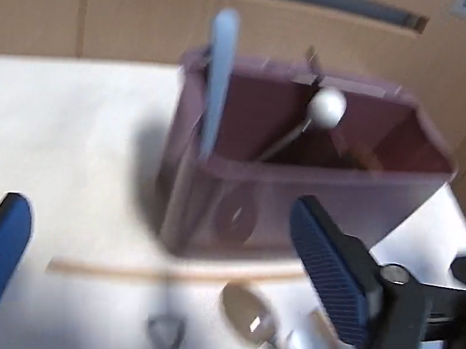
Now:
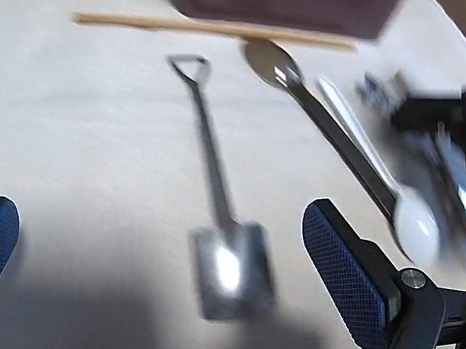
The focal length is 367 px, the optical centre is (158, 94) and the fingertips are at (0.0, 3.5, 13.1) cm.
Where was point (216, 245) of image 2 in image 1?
out of view
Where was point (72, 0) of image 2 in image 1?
[45, 232]
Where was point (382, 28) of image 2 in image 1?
[384, 238]
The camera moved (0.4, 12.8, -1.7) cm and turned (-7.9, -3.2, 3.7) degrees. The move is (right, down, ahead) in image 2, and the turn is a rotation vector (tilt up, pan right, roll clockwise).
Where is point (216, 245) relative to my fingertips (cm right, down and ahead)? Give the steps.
Match in image 1: out of view, so can't triangulate
Estimated depth: about 14.6 cm
Right of the camera: about 2.5 cm
Down from the camera: about 6.5 cm
Offset = (right, down, depth) - fingertips = (2.5, 6.5, 14.6) - (0.0, 3.5, 13.1) = (2.5, 3.0, 1.5) cm
Between the fingers? no
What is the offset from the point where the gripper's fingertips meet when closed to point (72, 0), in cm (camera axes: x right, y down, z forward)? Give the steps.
Match in image 1: (45, 232)
Lens distortion: too large to triangulate
Estimated depth: about 24.8 cm
Right of the camera: about -6.1 cm
Down from the camera: about -6.6 cm
Offset = (right, down, depth) - fingertips = (-6.1, -6.6, 24.8) - (0.0, 3.5, 13.1) = (-6.1, -10.1, 11.7) cm
Between the fingers? no
